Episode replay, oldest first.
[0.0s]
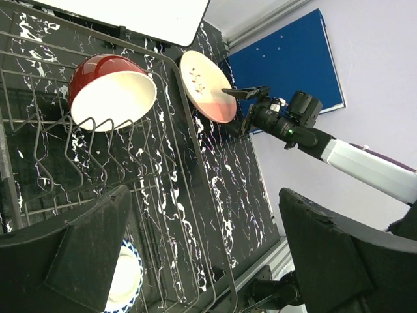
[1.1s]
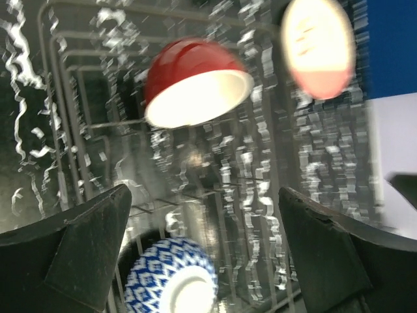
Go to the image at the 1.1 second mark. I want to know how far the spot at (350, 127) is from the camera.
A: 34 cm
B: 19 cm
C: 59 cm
C
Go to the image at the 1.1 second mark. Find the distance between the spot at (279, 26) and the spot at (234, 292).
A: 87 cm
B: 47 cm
B
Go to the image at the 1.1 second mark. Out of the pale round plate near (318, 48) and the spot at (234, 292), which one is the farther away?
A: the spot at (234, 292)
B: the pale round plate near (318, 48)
B
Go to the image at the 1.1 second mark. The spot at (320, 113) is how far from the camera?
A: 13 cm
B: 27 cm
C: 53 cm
C
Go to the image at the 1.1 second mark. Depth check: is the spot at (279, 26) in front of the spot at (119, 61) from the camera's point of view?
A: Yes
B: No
B
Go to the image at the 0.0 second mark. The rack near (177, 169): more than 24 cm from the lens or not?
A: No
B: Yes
B
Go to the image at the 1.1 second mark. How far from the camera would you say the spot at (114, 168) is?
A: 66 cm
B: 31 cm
B
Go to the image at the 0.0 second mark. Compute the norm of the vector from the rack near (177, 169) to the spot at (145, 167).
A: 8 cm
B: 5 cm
A
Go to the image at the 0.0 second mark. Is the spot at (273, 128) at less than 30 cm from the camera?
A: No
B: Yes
A
